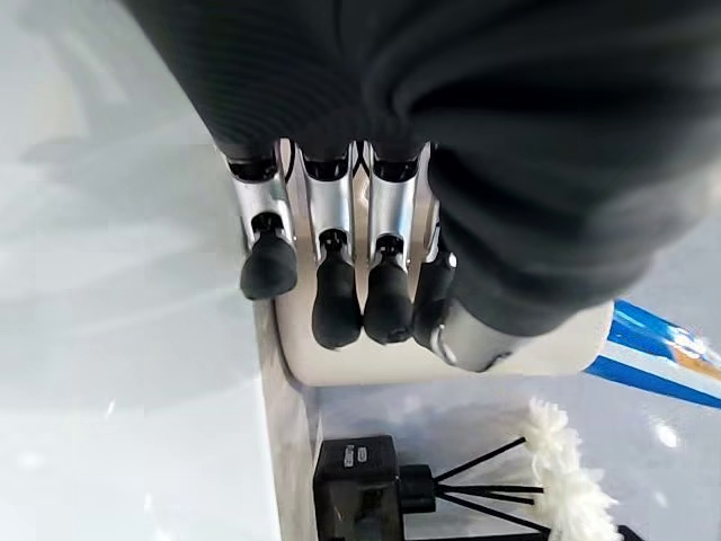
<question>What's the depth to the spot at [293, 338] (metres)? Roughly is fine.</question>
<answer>I'd say 0.17 m.</answer>
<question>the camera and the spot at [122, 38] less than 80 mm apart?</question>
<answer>no</answer>
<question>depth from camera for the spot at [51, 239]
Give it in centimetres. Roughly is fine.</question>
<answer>Roughly 11 cm.</answer>
